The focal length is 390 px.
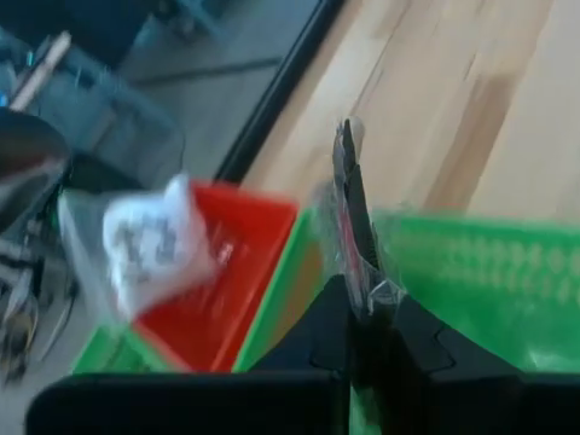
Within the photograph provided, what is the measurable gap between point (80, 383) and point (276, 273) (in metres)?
0.177

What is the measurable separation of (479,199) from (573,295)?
0.079 m

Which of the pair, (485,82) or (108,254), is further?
(108,254)

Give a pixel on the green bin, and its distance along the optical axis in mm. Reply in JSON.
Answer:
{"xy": [517, 278], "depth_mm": 165}

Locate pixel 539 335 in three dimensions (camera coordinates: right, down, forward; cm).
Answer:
(11.1, 5.2, 16.3)

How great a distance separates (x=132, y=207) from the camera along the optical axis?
0.293 metres

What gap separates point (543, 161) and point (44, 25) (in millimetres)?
4300

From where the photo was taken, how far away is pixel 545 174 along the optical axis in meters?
0.196

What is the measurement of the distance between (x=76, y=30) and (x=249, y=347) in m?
4.978

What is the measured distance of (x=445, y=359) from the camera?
0.060 m

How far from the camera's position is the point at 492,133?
230 mm

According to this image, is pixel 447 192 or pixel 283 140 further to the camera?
pixel 283 140

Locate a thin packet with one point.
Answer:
(352, 218)

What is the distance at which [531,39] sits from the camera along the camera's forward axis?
242 mm

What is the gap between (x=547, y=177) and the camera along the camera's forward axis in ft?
0.640

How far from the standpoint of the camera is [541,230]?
132 mm

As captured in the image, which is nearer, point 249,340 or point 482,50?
point 249,340

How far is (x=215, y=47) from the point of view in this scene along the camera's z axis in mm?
3362

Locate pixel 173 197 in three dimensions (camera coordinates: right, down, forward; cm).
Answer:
(-8.9, -1.5, 31.1)
